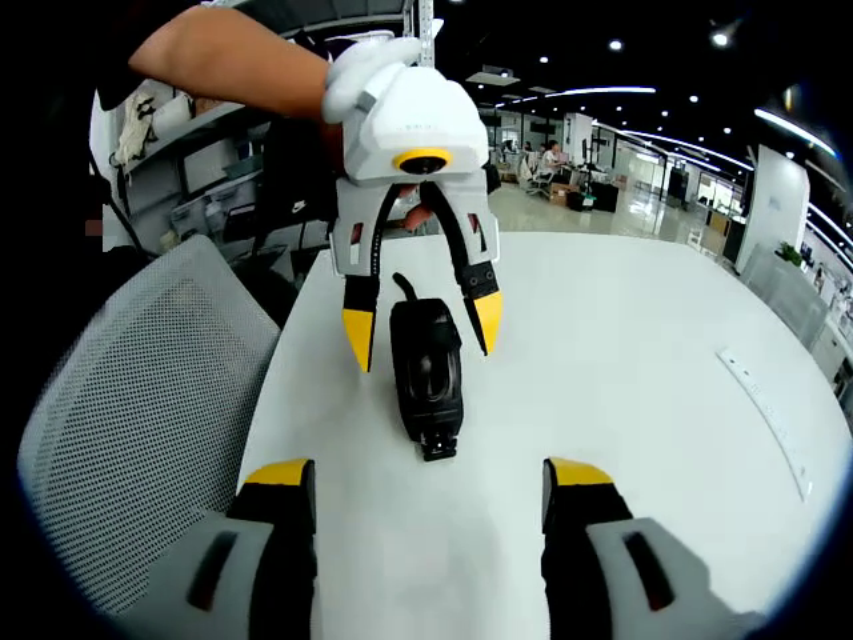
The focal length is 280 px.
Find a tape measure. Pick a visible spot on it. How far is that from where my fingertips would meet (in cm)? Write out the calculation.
Where the fingertips would meet: pixel (440, 458), depth: about 12.5 cm
Tape measure: pixel (427, 364), depth: about 17.7 cm
Forward = object depth - fingertip depth = 17.7 - 12.5 = 5.2 cm
Right of the fingertips: about -0.7 cm
Down from the fingertips: about -4.0 cm
Total distance = sqrt(forward^2 + right^2 + down^2) = sqrt(5.2^2 + (-0.7)^2 + (-4.0)^2) = 6.6 cm
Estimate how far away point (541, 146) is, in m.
4.680
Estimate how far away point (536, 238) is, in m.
0.549
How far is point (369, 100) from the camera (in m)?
0.097
